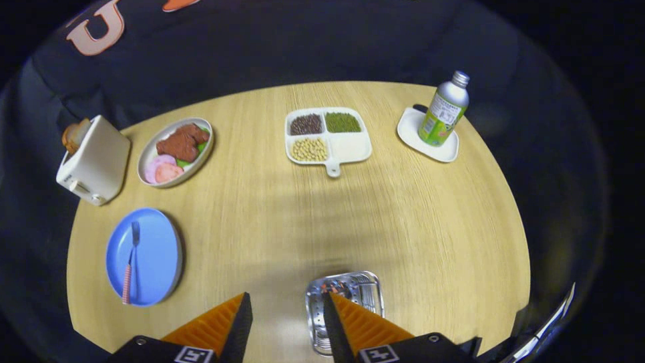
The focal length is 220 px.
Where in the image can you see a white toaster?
(92, 160)

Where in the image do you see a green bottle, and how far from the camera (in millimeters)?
(445, 110), 298 millimeters

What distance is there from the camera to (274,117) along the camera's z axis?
0.452 m

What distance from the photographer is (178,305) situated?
0.775 ft

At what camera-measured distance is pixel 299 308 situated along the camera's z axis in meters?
0.248

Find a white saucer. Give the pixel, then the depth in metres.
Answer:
(412, 136), 0.399 metres

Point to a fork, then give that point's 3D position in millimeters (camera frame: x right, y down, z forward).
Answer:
(129, 267), at (-324, 156, 233)

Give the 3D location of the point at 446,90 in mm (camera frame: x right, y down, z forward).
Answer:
(196, -166, 270)

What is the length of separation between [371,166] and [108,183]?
0.552m

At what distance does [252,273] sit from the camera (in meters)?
0.275

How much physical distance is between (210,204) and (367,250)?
269 millimetres

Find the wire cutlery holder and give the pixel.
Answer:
[363, 288]

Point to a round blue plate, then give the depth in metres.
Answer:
(156,253), 0.275 metres

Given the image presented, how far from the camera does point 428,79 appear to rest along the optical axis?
596mm

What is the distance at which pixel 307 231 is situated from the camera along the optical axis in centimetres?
31.2

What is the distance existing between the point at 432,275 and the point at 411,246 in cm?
6.4

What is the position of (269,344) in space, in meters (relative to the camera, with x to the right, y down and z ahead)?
(-0.064, 0.256, 0.215)

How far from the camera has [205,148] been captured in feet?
1.224

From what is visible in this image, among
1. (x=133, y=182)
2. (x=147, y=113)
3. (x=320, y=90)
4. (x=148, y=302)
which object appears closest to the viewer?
(x=148, y=302)

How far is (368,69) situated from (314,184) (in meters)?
0.475

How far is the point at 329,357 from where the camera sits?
0.206 metres

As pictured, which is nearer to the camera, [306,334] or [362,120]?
[306,334]

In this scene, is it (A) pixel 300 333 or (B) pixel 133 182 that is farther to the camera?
(B) pixel 133 182
